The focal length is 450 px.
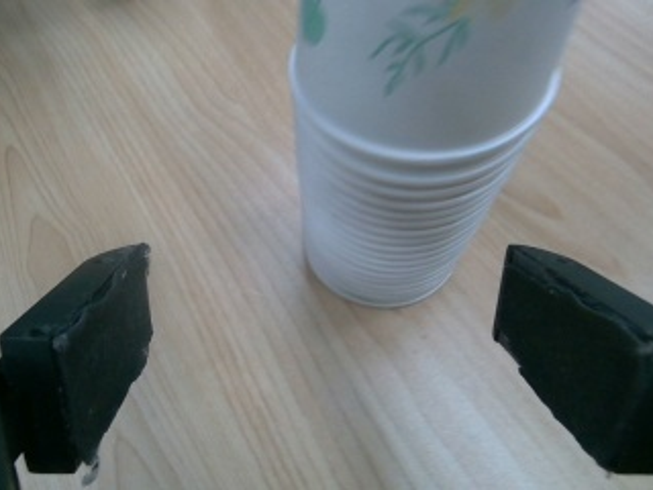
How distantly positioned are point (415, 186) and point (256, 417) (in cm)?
11.6

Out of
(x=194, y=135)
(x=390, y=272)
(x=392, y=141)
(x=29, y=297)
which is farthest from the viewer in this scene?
(x=194, y=135)

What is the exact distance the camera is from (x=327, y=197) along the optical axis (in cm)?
14.1

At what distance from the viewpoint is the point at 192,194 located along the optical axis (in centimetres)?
23.1

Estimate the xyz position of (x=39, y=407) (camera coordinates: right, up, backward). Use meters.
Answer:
(-0.042, -0.024, -0.061)

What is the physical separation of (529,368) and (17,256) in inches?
9.23

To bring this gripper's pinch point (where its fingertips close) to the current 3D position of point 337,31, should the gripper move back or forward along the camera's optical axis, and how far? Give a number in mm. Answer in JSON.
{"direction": "back", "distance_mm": 17}

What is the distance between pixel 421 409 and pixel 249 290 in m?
0.089

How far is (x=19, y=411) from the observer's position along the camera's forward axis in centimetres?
6.1

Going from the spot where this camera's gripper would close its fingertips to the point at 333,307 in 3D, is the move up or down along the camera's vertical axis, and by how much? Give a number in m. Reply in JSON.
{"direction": "down", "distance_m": 0.022}

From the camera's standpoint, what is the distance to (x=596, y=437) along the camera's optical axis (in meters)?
0.074

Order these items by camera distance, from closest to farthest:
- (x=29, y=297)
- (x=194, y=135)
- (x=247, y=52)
(x=29, y=297)
(x=194, y=135)
(x=247, y=52)

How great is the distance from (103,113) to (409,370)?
22.8 cm

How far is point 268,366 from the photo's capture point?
189 mm

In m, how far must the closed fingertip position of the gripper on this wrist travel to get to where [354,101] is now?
0.042

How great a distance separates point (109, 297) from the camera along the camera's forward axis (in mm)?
73

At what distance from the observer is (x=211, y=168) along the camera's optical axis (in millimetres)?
239

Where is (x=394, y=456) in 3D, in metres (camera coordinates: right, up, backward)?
(0.026, -0.081, -0.173)

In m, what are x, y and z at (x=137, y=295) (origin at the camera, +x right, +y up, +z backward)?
(-0.038, -0.010, -0.086)

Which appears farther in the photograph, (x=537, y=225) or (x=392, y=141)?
(x=537, y=225)

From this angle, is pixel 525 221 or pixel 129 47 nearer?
pixel 525 221

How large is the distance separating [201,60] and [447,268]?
206 millimetres

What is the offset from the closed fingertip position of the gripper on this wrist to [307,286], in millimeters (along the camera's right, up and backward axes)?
(-8, -13, -94)

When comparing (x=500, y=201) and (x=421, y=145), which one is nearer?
(x=421, y=145)

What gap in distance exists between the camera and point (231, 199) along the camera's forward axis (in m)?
0.230

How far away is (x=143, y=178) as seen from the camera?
0.236 meters

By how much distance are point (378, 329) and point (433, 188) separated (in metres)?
0.091
